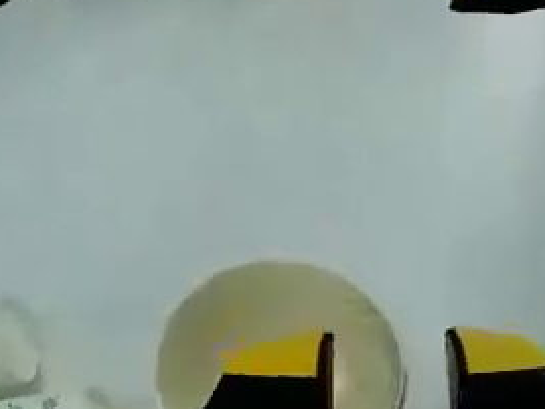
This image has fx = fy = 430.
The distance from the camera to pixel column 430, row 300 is 0.214 m.
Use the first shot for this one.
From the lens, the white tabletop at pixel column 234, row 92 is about 0.377 m away.
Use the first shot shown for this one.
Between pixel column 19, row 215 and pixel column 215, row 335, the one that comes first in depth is pixel column 215, row 335.
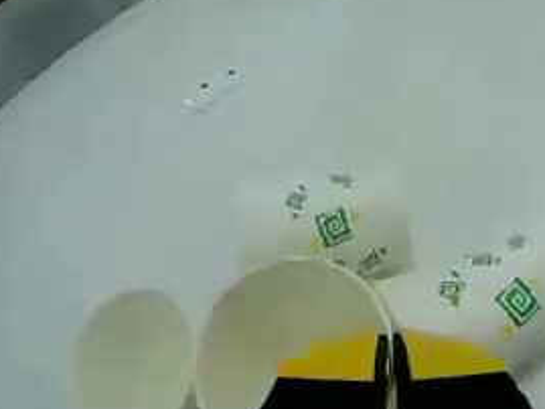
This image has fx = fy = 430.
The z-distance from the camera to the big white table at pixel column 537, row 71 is 0.295 m.
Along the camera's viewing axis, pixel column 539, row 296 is 0.140 m out.
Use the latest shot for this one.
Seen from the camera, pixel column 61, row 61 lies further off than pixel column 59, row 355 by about 0.551 m.
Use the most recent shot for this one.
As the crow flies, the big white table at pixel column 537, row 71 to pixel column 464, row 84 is 0.066 m.
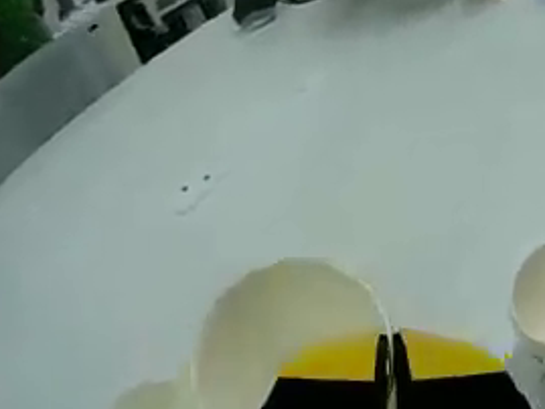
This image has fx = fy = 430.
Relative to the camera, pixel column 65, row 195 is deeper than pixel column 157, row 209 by 0.150 m.
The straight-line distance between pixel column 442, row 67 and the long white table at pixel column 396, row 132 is 0.155 m.
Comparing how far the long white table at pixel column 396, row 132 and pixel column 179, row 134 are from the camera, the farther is pixel column 179, row 134.
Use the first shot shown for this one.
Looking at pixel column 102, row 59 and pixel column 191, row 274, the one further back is pixel column 102, row 59.
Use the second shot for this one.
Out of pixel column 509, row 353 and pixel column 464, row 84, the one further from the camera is pixel column 464, row 84.
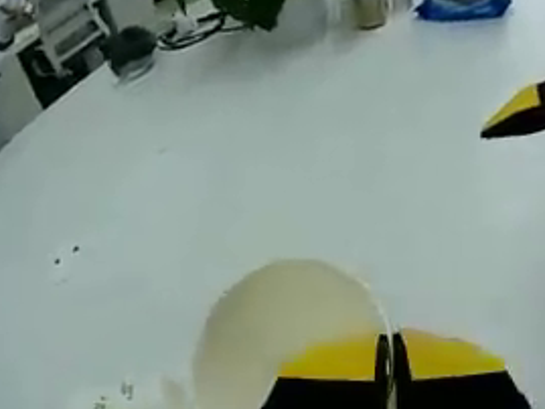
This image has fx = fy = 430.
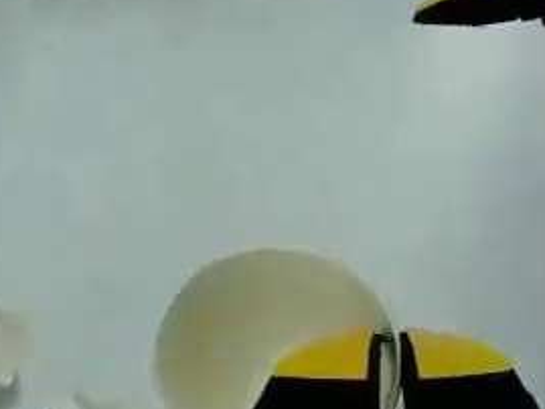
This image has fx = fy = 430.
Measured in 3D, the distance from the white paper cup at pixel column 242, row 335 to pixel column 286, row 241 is 0.121 m.
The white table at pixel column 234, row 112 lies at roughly 0.356 m from the camera.
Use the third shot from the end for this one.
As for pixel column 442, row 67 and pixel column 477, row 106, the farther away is pixel column 442, row 67.
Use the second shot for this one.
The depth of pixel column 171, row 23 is 0.709 m.
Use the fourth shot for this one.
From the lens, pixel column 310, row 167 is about 0.497 m away.
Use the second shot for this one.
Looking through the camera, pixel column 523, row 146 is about 0.256 m away.
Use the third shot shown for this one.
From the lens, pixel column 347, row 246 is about 0.409 m away.
